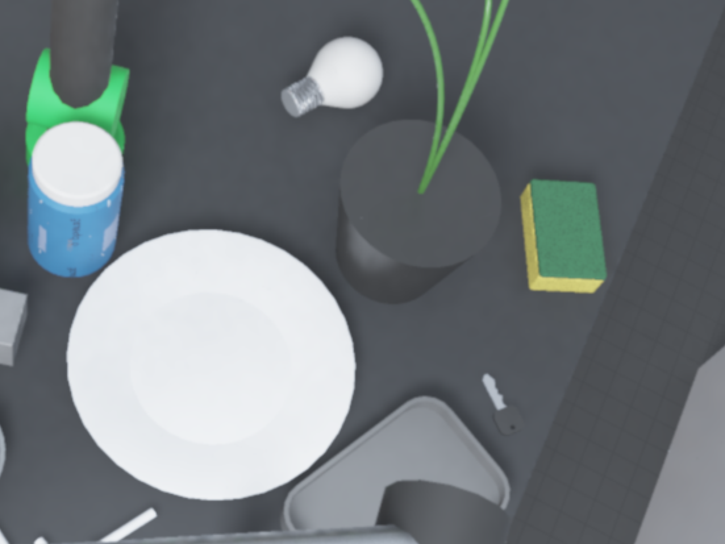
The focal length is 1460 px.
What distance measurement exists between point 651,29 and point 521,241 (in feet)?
0.88

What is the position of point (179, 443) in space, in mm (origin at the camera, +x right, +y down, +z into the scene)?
(-135, 126, 1077)

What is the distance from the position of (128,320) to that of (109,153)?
14.7 centimetres

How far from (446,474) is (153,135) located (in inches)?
14.23

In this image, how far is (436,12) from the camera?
1296mm

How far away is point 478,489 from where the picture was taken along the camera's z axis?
1114 mm

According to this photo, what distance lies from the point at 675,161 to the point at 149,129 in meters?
1.30

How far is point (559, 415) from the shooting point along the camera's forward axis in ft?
6.80

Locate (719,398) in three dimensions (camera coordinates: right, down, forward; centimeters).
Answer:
(48.3, 17.1, 196.8)

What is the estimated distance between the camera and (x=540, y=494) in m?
2.02

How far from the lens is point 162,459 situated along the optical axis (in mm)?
1063

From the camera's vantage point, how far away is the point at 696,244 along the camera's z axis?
2243 millimetres

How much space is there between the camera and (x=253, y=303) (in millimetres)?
1137

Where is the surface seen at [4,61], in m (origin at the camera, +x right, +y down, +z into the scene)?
(-0.290, -0.171, 1.185)

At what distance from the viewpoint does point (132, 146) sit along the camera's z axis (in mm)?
1177

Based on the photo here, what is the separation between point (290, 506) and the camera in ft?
3.54
